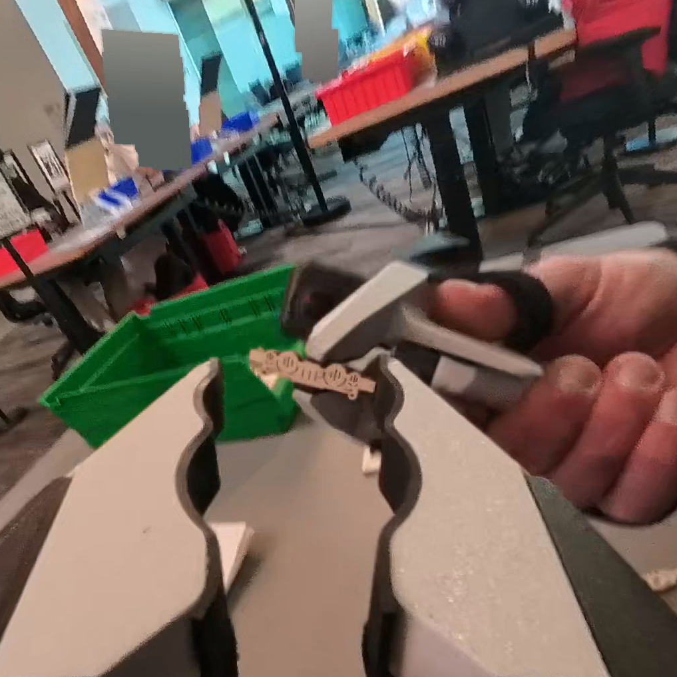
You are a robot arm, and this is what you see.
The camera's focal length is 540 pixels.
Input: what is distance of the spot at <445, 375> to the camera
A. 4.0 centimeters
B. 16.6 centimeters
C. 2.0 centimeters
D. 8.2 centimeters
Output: B
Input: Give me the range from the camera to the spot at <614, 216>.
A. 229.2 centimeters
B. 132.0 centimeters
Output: A
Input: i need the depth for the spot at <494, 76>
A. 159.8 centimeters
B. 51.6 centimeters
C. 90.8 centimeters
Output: A
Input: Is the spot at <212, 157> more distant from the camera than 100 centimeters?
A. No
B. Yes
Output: B
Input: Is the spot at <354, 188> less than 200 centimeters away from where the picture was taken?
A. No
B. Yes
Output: A
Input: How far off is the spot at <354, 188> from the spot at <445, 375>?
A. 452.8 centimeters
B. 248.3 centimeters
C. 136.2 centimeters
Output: A
